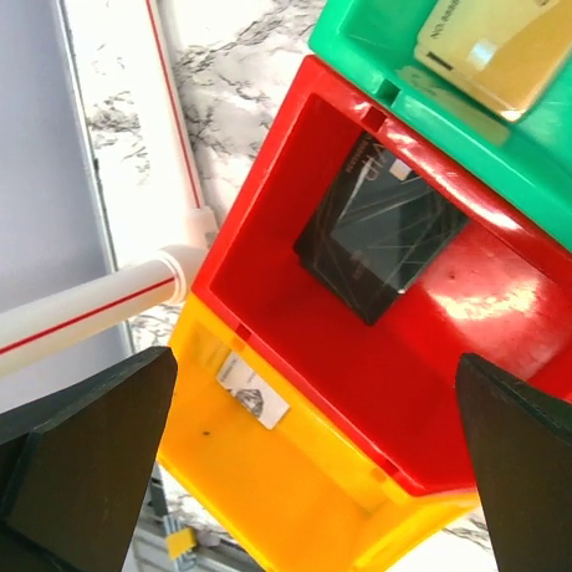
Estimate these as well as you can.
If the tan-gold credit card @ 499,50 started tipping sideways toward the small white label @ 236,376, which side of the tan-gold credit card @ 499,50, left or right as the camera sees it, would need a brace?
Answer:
Left
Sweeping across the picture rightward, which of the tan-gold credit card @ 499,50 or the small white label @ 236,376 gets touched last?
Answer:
The tan-gold credit card
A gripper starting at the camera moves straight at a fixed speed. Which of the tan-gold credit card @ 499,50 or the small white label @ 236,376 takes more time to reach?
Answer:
The small white label
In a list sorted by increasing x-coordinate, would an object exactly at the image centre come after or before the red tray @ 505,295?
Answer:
Before
